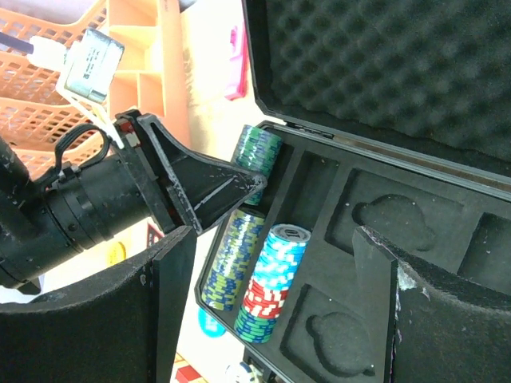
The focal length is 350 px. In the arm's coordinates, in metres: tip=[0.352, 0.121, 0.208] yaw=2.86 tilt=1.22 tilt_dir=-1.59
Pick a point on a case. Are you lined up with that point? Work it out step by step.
Case: at (439, 97)
Going straight down, the gripper lands at: (387, 253)
Offset right in the image ≈ 0.052 m
Offset up in the image ≈ 0.106 m
Image right, in the arm's axes = (cos(yaw), sin(yaw)) = (cos(2.86), sin(2.86)) = (-0.961, 0.278)
Image up, in the arm's axes = (-sin(yaw), cos(yaw)) = (-0.278, -0.961)
Move = offset right * image right + offset up * image up = 0.052 * (-0.961, 0.278) + 0.106 * (-0.278, -0.961) = (-0.079, -0.087) m
Goal = tip + move = (0.352, 0.121) + (-0.079, -0.087) = (0.273, 0.034) m
Distance to move = sqrt((-0.079)^2 + (-0.087)^2) = 0.118 m
Lined up (within 0.02 m)? 0.118 >= 0.02, so no
